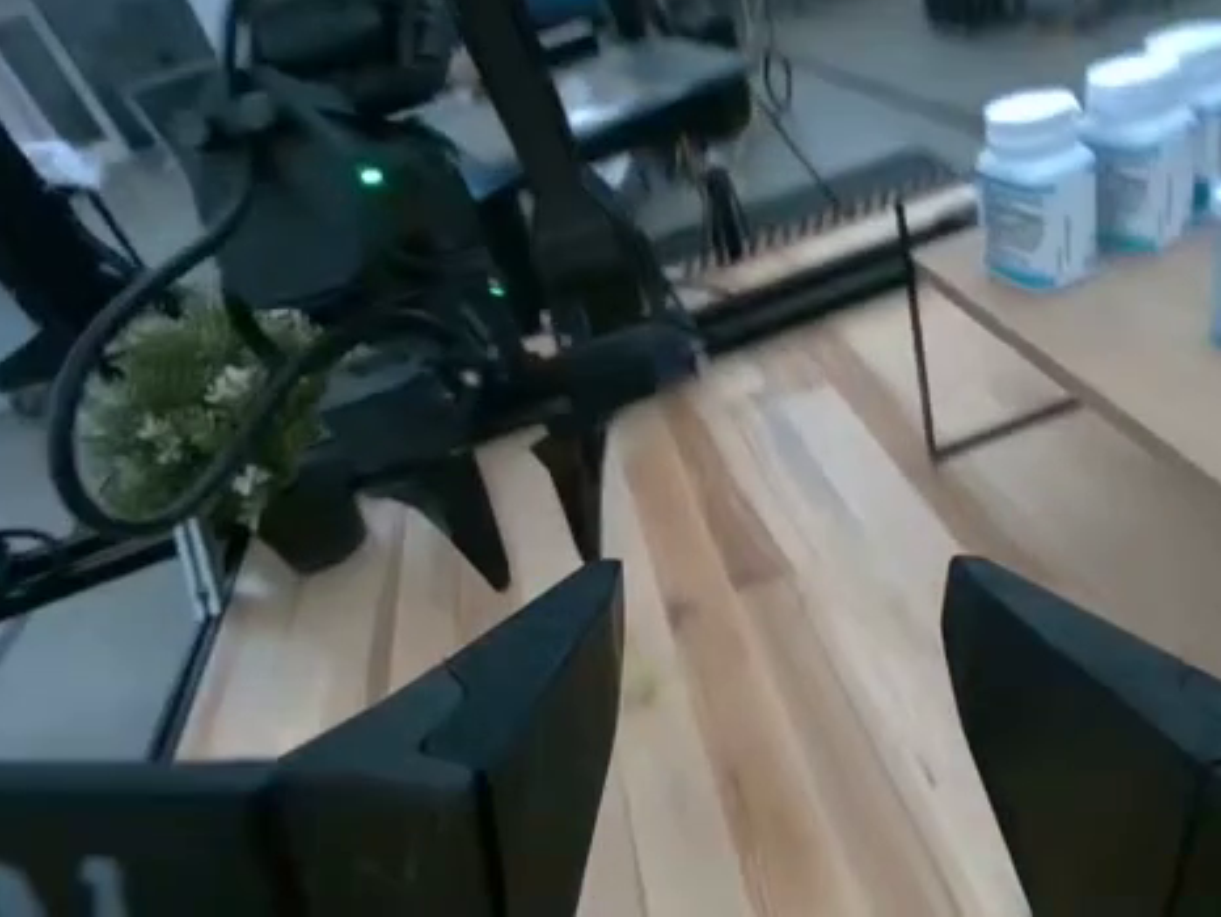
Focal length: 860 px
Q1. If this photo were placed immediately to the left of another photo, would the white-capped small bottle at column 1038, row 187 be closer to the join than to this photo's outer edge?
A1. Yes.

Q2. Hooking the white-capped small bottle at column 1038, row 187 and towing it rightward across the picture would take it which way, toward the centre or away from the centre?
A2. Away from the centre.

